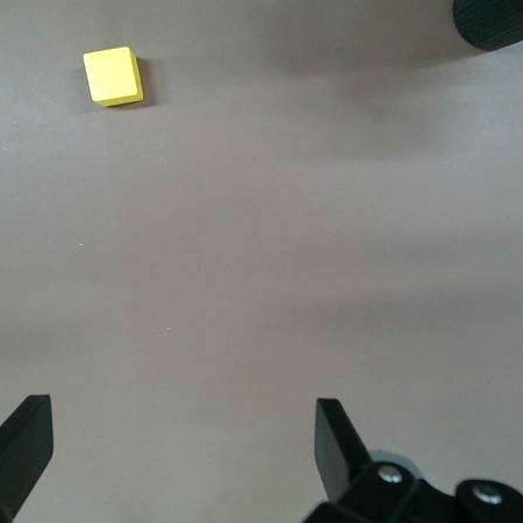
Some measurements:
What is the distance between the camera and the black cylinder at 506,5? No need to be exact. around 41cm
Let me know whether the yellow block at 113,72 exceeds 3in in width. no
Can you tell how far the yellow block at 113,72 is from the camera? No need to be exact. around 47cm
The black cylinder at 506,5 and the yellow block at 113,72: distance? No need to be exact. around 38cm
